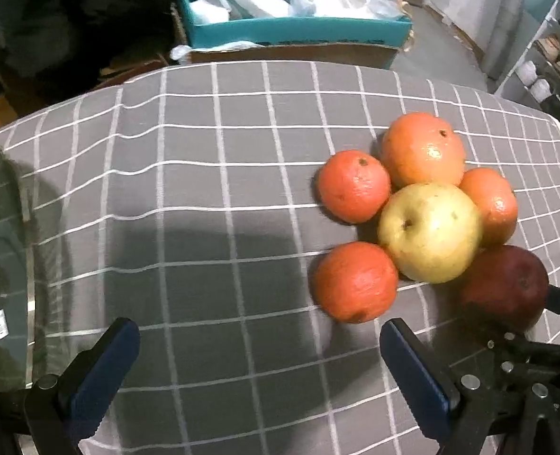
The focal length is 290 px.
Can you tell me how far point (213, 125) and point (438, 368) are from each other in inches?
7.53

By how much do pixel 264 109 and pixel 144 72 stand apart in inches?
19.61

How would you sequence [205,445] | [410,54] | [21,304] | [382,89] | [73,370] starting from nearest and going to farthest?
[73,370], [205,445], [21,304], [382,89], [410,54]

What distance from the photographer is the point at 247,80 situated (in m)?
0.208

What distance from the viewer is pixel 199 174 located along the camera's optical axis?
17.4 centimetres

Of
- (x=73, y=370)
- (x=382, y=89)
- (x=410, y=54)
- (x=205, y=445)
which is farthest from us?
(x=410, y=54)

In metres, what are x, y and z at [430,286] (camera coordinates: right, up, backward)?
(0.108, -0.041, -0.185)

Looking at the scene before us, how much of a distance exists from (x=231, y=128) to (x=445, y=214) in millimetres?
149

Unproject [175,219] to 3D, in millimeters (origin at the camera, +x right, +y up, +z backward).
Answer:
(-59, 5, -158)

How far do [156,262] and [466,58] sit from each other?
1.618 metres

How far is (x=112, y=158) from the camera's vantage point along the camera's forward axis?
0.166 meters

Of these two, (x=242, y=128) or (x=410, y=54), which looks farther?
(x=410, y=54)

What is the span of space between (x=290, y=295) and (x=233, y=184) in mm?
77

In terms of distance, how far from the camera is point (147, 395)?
4.60 inches

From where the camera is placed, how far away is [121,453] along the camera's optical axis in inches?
3.83

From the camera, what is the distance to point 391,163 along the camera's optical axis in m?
0.186

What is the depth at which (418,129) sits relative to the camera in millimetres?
170

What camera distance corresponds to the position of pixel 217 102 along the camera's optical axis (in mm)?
200

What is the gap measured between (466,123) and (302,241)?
0.224 metres

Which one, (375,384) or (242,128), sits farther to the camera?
(242,128)

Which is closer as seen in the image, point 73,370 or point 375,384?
point 73,370

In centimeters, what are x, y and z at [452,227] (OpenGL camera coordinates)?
(8.9, 0.1, -13.1)

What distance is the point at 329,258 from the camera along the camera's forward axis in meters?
0.150
